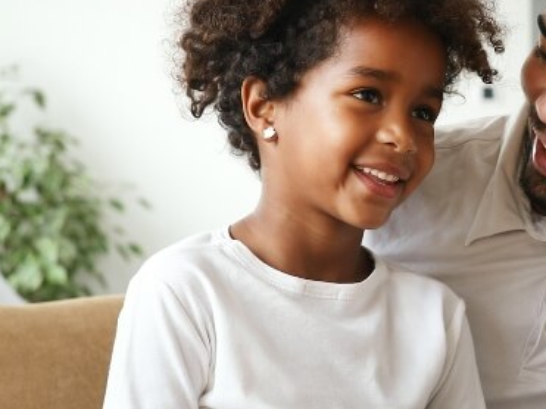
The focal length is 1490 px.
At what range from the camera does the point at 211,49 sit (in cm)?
152

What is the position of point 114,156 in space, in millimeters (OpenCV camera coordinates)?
(-550, -166, 5298)

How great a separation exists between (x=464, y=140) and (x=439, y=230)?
0.13m

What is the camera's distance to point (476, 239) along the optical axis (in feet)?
5.05

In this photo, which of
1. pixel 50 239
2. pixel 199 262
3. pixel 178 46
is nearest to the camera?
pixel 199 262

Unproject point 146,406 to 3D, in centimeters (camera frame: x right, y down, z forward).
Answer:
(-11, 17, 126)

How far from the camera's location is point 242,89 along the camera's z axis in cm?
150

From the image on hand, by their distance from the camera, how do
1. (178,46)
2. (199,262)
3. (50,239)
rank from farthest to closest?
(50,239) → (178,46) → (199,262)

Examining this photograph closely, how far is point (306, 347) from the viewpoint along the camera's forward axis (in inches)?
52.2

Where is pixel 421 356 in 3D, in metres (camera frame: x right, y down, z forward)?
(0.14, 0.14, 1.36)

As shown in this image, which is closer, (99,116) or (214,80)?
(214,80)

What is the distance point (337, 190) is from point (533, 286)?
27cm

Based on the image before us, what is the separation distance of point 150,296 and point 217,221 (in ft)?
12.9

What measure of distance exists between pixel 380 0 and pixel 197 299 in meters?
0.34

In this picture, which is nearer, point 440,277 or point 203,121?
point 440,277

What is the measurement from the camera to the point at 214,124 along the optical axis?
5.11 m

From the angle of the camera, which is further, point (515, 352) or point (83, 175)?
point (83, 175)

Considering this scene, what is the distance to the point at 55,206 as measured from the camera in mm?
5037

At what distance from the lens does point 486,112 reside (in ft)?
17.5

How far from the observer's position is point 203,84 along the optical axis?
1.55 meters

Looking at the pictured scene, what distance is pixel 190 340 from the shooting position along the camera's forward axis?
129cm

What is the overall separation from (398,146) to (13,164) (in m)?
3.75

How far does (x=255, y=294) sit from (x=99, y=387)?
14.7 inches
